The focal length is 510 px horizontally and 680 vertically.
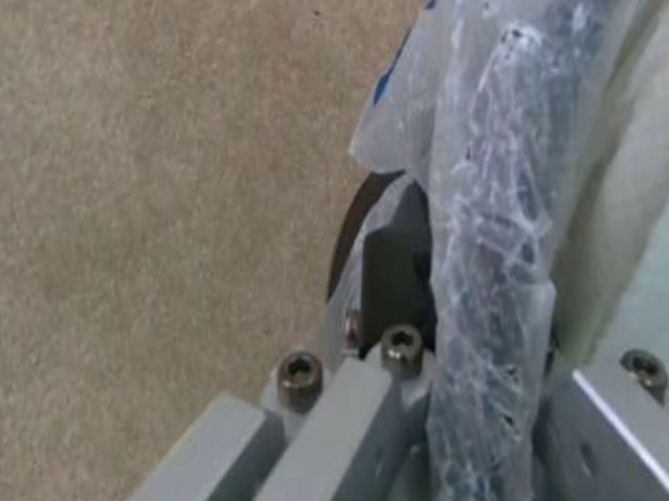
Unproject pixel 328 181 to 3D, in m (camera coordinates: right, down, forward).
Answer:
(-0.004, -0.041, 0.408)

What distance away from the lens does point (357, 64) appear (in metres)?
0.430

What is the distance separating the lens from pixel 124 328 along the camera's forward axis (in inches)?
14.67

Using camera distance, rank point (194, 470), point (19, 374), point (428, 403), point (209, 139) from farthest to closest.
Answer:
1. point (209, 139)
2. point (19, 374)
3. point (428, 403)
4. point (194, 470)

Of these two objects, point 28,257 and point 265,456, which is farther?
point 28,257

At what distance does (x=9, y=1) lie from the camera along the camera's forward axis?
0.413 metres

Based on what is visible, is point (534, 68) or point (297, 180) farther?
point (297, 180)

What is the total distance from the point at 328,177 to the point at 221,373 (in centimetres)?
13.7

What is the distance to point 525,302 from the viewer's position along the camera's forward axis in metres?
0.090

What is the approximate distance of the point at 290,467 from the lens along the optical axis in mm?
75

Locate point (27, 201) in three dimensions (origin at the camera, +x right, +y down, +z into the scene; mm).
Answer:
(-218, -27, 385)

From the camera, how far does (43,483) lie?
1.145 ft

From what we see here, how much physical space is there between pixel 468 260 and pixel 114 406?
33.0 cm

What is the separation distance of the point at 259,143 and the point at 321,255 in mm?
84

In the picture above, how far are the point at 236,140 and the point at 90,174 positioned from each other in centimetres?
10.6

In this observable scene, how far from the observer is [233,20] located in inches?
16.84

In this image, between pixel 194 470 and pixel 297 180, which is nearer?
pixel 194 470

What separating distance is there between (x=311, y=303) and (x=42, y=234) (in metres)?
0.193

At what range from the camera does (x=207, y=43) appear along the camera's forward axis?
42.1cm

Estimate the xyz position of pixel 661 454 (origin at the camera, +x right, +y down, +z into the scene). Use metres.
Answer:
(0.048, 0.023, 0.071)

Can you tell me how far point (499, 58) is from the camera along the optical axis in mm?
89

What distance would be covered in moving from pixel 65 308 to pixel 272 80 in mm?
196

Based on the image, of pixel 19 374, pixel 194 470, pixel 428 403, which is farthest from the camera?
pixel 19 374
